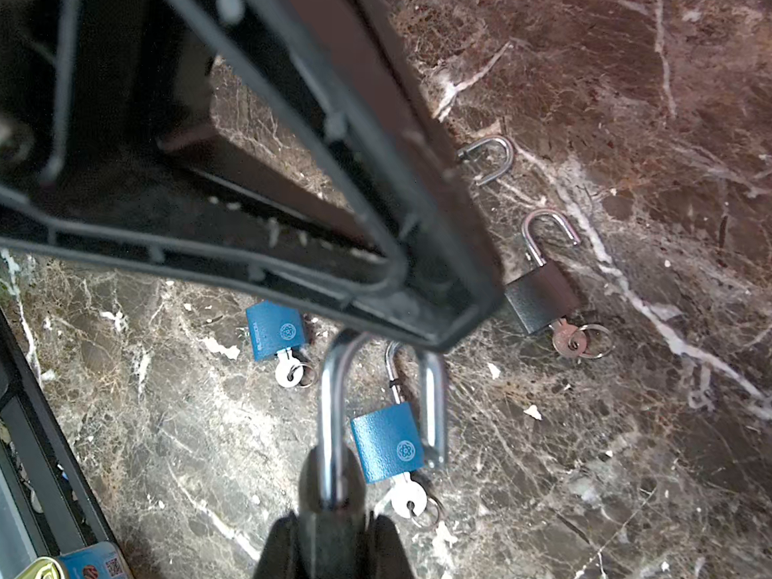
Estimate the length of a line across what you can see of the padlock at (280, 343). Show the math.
True size ~ 3.5 cm
Opposite edges: (253, 348), (305, 339)
Size in pixels = sqrt((305 - 253)**2 + (348 - 339)**2) = 53 px
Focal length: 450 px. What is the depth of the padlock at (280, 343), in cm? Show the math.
Distance = focal length * true size / size in pixels = 450 * 3.5 / 53 = 29.7 cm
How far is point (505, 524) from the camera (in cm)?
23.6
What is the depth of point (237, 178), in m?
0.079
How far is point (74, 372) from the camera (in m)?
0.354
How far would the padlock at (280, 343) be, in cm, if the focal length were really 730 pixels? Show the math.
Distance = focal length * true size / size in pixels = 730 * 3.5 / 53 = 48.2 cm
